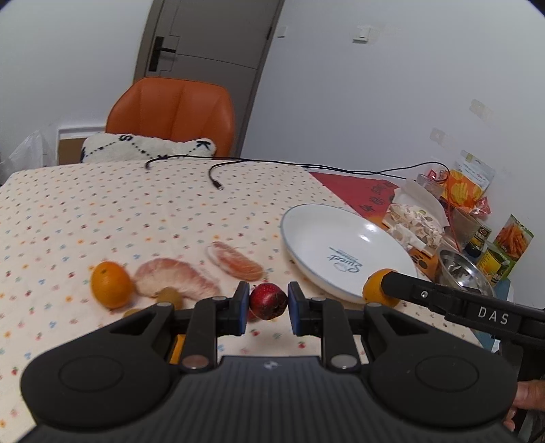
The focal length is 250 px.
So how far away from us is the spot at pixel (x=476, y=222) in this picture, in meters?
0.483 m.

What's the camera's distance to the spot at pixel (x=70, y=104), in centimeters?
103.8 cm.

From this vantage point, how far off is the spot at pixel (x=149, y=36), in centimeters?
106.1 cm.

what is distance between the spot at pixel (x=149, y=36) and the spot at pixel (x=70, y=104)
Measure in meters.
0.629 m.

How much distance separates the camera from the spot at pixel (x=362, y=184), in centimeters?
73.3 cm.

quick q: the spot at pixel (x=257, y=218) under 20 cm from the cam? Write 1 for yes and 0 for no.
0

